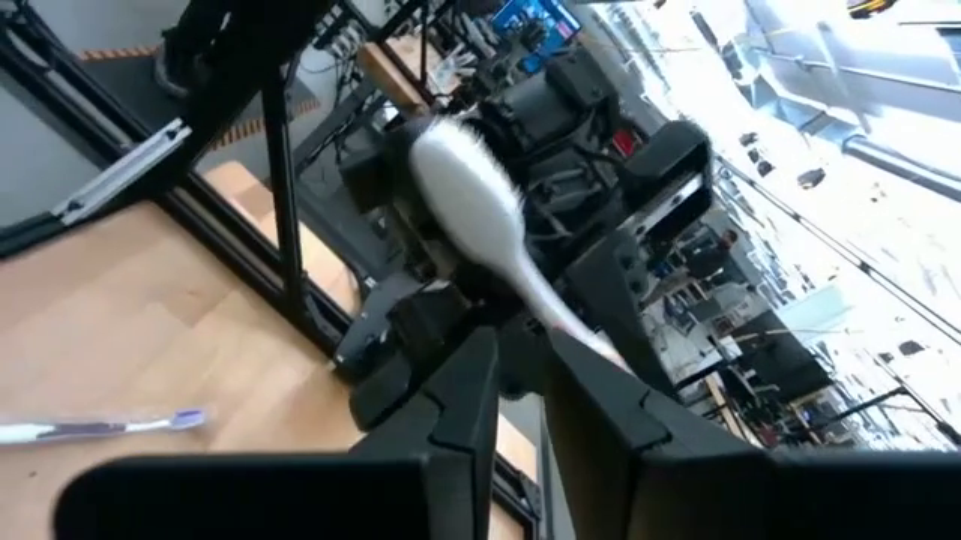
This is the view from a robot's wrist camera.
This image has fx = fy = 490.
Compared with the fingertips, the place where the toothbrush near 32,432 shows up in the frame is lower.
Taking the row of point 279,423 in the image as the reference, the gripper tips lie above it.
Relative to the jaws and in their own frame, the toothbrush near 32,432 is 34 cm left, 18 cm down and 19 cm forward.
